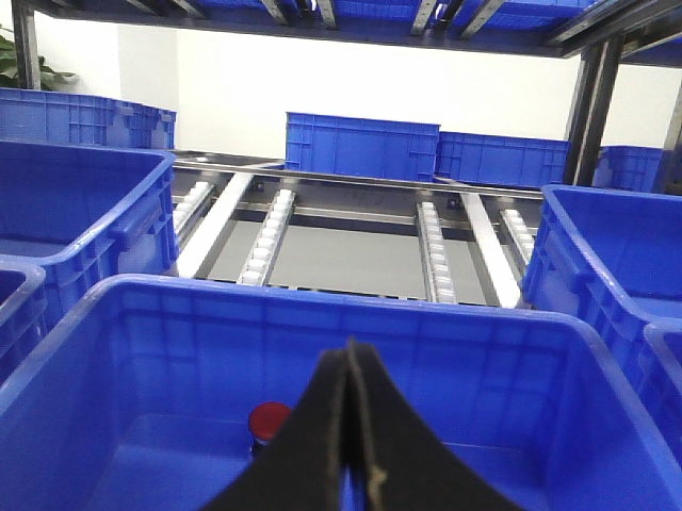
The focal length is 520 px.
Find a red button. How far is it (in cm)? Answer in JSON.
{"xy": [269, 415], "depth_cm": 44.9}
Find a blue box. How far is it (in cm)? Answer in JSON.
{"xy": [22, 290], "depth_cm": 44.1}
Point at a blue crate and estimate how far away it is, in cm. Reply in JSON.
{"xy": [86, 212], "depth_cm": 79.9}
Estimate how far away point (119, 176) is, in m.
0.770
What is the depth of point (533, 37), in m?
1.942
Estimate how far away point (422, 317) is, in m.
0.460
